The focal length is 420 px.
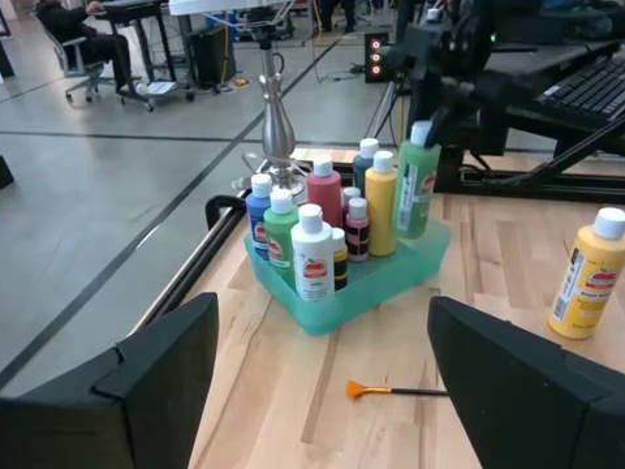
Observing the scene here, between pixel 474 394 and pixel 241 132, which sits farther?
pixel 241 132

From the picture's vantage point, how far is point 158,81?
3541mm

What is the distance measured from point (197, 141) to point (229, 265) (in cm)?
235.4

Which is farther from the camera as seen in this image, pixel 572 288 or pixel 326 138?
pixel 326 138

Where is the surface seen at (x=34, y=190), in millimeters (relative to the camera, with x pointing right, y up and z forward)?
(-1655, 260, 2396)

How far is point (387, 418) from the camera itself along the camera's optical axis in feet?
1.329

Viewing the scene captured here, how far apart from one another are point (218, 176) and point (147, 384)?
2.413 metres

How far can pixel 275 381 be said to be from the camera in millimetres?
442

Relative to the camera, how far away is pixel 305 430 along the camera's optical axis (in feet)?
1.313

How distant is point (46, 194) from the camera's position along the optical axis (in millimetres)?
2347

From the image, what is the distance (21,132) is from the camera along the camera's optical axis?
10.067 feet

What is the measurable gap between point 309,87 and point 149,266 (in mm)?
1925

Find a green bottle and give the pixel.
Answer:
(419, 184)

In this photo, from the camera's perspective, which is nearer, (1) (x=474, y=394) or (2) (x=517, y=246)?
(1) (x=474, y=394)

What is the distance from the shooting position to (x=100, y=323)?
5.226 ft

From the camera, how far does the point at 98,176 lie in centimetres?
247.0

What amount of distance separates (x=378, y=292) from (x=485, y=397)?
17.00 inches

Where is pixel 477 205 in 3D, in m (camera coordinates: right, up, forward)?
(0.247, 0.044, 0.652)
